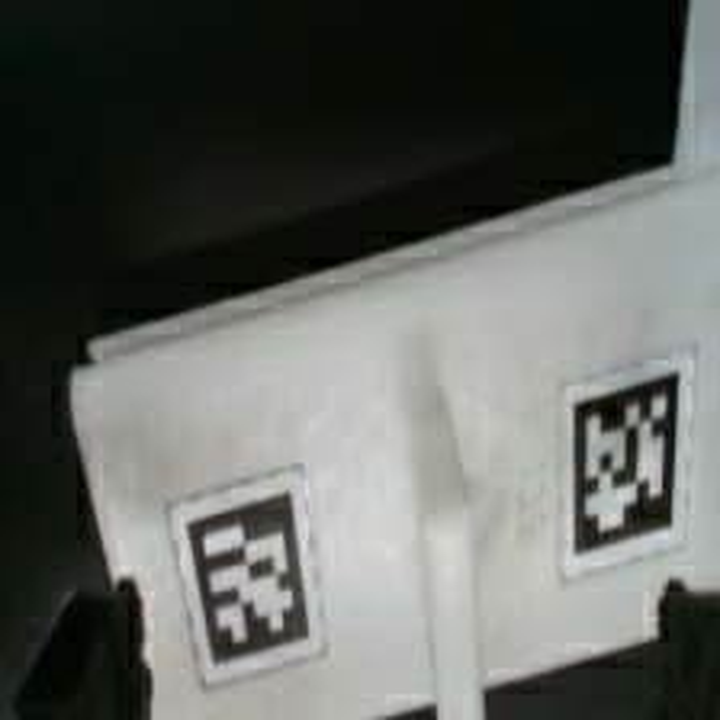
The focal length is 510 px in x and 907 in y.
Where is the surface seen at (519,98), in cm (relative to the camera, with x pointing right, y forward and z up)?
(2.9, 9.5, 2.7)

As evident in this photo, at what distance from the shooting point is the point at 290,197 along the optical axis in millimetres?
96

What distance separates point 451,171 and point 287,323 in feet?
0.12

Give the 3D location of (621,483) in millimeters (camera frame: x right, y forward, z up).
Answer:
(49, 98, -14)

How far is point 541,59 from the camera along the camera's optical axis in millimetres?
93

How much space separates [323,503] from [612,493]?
0.06 m

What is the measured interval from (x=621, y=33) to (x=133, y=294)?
0.314ft

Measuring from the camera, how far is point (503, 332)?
9.0 cm

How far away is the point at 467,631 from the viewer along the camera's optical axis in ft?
0.26

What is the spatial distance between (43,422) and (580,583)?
0.11 metres

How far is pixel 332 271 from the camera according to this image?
0.312ft

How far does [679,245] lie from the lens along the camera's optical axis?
8.8 centimetres

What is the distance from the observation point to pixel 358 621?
101 millimetres

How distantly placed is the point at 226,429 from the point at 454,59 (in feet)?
0.18

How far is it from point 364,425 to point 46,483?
68 mm

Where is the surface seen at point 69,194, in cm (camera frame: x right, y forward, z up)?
(-5.4, 9.4, 1.7)

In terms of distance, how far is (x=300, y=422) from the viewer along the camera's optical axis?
92 mm

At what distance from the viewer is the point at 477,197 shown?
0.10m
